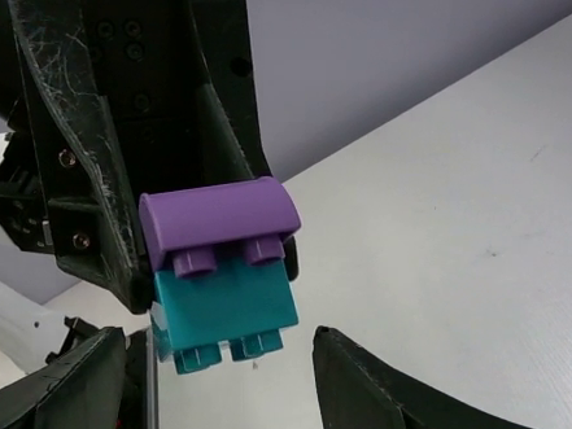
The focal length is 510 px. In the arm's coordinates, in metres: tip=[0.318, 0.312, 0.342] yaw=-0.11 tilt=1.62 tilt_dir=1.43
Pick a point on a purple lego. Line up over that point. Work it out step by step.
Purple lego: at (186, 222)
Where the gripper would land: (217, 336)
Gap right in the image ≈ 0.020 m, ignoring height (the point only appears left of the landing spot because of the viewpoint)
Gap up in the image ≈ -0.006 m, ignoring height (the point only appears above the landing spot because of the viewpoint)
Image right, in the arm's axes = (cos(yaw), sin(yaw)) = (cos(-0.11), sin(-0.11)) = (0.994, -0.110)
Image up, in the arm's axes = (-sin(yaw), cos(yaw)) = (0.110, 0.994)
Move = gap right · image right + gap up · image up = 0.020 · (0.994, -0.110) + (-0.006) · (0.110, 0.994) = (0.019, -0.008) m
New position = tip + move = (0.318, 0.312) + (0.019, -0.008) = (0.337, 0.304) m
Distance to move = √(0.019² + (-0.008)²) = 0.021 m
Lined up already (within 0.02 m)? 0.021 ≥ 0.02, so no
